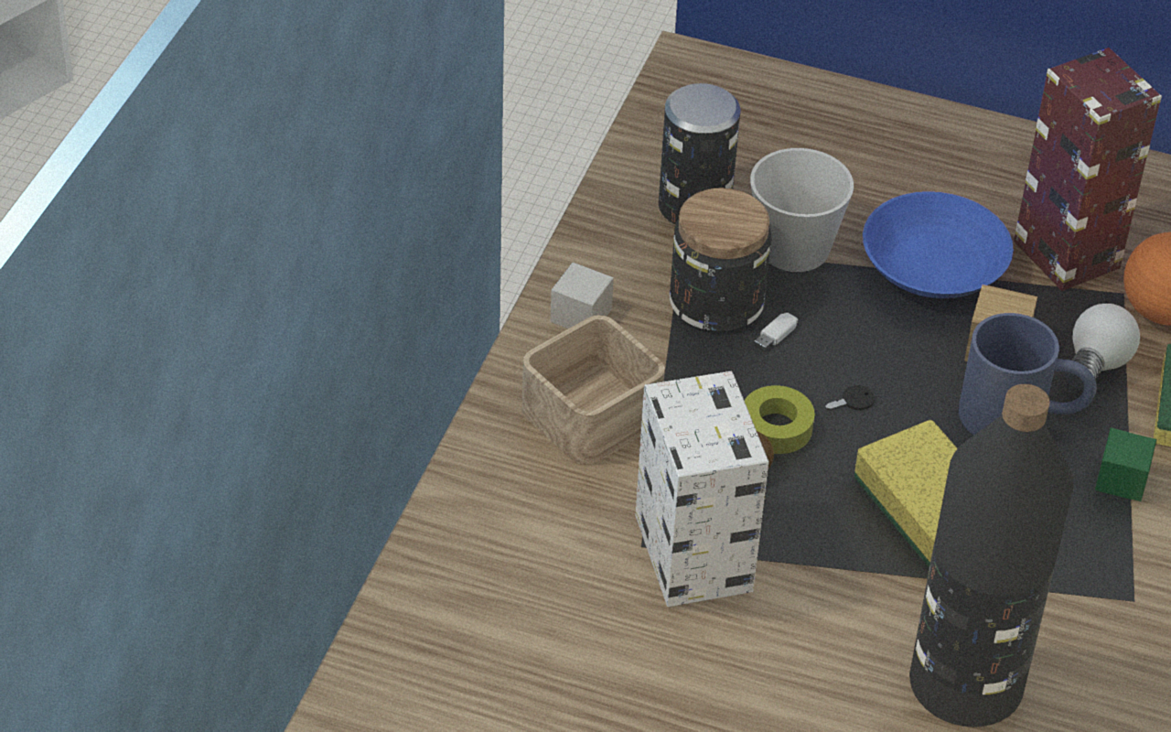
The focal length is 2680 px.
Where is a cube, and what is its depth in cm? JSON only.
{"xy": [580, 296], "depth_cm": 228.1}
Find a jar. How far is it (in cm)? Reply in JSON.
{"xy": [720, 260], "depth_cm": 225.1}
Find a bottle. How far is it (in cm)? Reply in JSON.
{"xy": [992, 565], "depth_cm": 189.2}
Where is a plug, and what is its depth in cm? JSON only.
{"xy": [776, 330], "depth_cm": 230.3}
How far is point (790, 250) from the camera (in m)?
2.34
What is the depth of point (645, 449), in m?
2.08
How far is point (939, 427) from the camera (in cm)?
219.6
